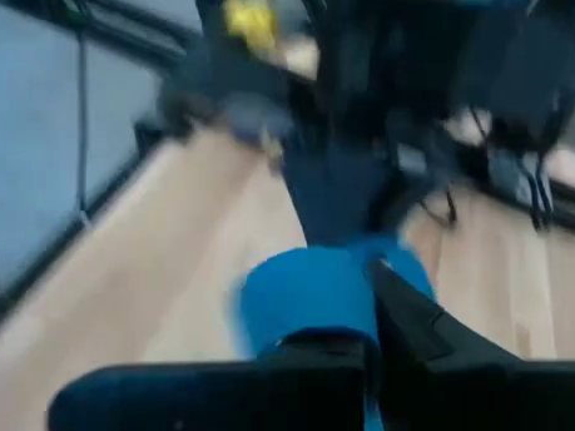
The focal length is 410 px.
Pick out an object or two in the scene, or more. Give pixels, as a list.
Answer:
- wide blue rubber band (301, 302)

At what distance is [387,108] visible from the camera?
0.544 ft

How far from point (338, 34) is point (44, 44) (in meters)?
1.907

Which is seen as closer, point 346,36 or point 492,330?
point 346,36

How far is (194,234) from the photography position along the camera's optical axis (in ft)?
1.259

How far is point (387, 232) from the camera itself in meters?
0.184

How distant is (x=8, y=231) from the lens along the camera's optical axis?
1.190 m

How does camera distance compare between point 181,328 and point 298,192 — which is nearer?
point 298,192

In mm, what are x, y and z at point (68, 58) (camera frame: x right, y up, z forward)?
(-850, 614, 1666)

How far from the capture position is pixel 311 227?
188mm

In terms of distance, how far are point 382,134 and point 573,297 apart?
395 millimetres

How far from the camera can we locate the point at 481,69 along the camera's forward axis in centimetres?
13.5

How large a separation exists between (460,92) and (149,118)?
384 millimetres

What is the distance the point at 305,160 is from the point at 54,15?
0.505 m

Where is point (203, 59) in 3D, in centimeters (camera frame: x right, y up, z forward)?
(-2.6, 4.9, 13.2)

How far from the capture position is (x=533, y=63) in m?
0.130

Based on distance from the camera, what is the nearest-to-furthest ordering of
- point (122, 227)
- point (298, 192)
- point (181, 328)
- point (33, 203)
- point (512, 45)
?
point (512, 45) < point (298, 192) < point (181, 328) < point (122, 227) < point (33, 203)

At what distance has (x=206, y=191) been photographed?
0.417 meters
